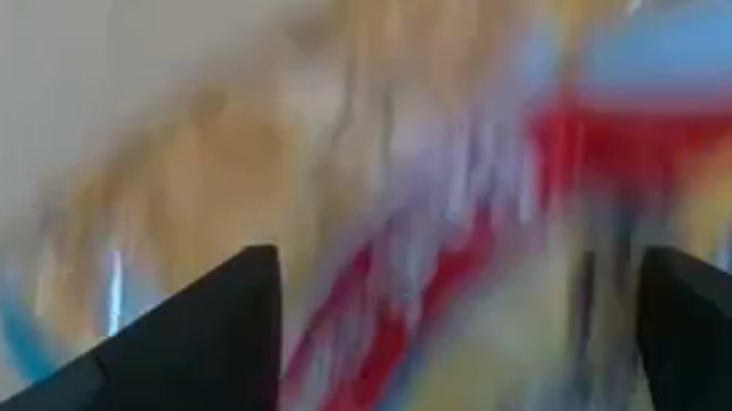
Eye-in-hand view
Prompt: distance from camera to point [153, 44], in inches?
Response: Approx. 6.2 in.

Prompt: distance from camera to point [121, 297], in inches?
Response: Approx. 5.9 in.

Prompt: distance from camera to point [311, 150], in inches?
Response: Approx. 6.0 in.

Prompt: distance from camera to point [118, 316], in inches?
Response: Approx. 5.9 in.

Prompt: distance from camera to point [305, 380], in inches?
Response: Approx. 5.7 in.

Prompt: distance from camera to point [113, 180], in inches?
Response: Approx. 6.1 in.

